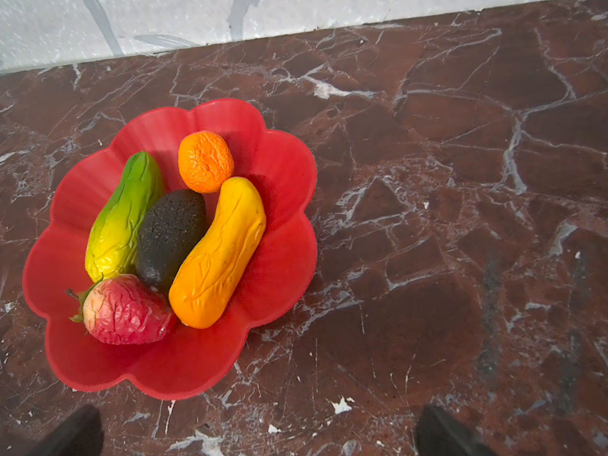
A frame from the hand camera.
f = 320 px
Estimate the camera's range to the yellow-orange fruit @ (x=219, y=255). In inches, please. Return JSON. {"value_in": 9.5}
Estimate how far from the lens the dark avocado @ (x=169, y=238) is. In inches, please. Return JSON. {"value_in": 9.8}
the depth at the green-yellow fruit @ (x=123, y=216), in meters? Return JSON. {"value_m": 0.259}
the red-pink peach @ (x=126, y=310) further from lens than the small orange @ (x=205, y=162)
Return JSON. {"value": false}
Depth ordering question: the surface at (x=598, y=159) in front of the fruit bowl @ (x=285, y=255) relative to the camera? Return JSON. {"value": false}
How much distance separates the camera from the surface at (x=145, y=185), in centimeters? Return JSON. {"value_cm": 27.7}
